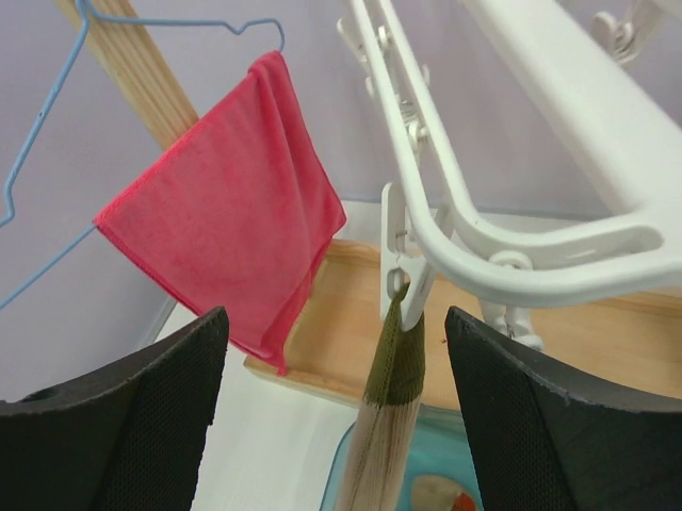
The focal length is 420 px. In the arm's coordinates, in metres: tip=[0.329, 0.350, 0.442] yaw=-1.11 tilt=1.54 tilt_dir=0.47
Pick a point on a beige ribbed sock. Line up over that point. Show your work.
Beige ribbed sock: pixel (389, 409)
Where the gripper would land: (434, 495)
Offset right in the image ~ 0.010 m, ignoring height (the point only appears left of the landing spot because of the viewpoint)
Offset up in the image ~ -0.020 m, ignoring height (the point only appears above the landing spot because of the viewpoint)
Image right, in the arm's axes = (cos(yaw), sin(yaw)) = (cos(-1.11), sin(-1.11)) = (0.445, -0.896)
Image up, in the arm's axes = (-sin(yaw), cos(yaw)) = (0.896, 0.445)
Move = offset right * image right + offset up * image up = 0.010 * (0.445, -0.896) + (-0.020) * (0.896, 0.445) = (-0.013, -0.018) m
Goal = tip + move = (0.329, 0.350) + (-0.013, -0.018) = (0.316, 0.332) m
Distance to move = sqrt((-0.013)**2 + (-0.018)**2) = 0.022 m
Lined up already (within 0.02 m)? 0.022 >= 0.02, so no
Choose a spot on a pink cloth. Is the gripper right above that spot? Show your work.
Pink cloth: pixel (230, 220)
Where the gripper would land: (434, 495)
Offset right in the image ~ -0.161 m
Offset up in the image ~ 0.235 m
Image right, in the arm's axes = (cos(yaw), sin(yaw)) = (cos(-1.11), sin(-1.11)) = (0.445, -0.896)
Image up, in the arm's axes = (-sin(yaw), cos(yaw)) = (0.896, 0.445)
Move = offset right * image right + offset up * image up = -0.161 * (0.445, -0.896) + 0.235 * (0.896, 0.445) = (0.139, 0.249) m
Goal = tip + move = (0.329, 0.350) + (0.139, 0.249) = (0.468, 0.599) m
Distance to move = sqrt(0.139**2 + 0.249**2) = 0.285 m
Lined up (within 0.02 m)? 0.285 >= 0.02, so no
